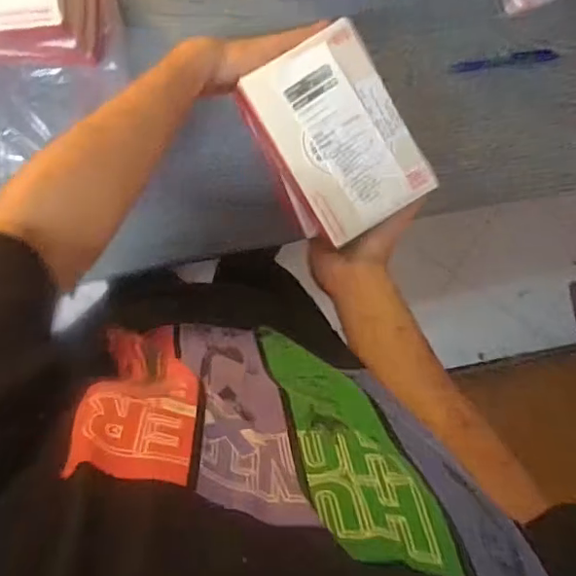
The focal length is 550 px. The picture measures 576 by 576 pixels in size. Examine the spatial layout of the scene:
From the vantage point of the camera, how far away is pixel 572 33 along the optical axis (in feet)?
2.236

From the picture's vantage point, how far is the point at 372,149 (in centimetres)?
48.7

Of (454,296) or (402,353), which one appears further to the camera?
(454,296)

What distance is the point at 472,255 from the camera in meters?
1.624

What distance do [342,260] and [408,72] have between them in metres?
0.301

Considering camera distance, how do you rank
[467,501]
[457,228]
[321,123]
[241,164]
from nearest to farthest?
1. [467,501]
2. [321,123]
3. [241,164]
4. [457,228]

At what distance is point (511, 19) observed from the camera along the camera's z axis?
67.1cm

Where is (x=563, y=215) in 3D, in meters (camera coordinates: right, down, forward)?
(0.757, -0.215, 1.632)

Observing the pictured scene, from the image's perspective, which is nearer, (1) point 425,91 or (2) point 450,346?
(1) point 425,91

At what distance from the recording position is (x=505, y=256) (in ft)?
5.348

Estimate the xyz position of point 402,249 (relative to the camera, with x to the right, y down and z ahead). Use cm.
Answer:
(31.5, -11.8, 160.6)

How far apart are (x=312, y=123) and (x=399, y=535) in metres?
0.325

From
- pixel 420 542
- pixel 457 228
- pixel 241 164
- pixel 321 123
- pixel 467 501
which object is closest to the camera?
pixel 420 542

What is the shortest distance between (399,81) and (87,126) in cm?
45.2

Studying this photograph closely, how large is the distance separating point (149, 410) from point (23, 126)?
1.551 feet

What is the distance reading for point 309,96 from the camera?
46.3 centimetres

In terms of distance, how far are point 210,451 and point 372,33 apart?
582mm

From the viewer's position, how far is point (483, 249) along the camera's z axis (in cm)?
162.1

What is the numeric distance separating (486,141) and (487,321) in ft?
3.352

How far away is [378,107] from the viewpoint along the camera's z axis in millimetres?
481

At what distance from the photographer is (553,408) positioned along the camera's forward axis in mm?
1624

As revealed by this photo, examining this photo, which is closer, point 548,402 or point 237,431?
point 237,431

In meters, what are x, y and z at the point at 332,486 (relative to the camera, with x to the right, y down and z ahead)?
(0.019, 0.091, 0.282)
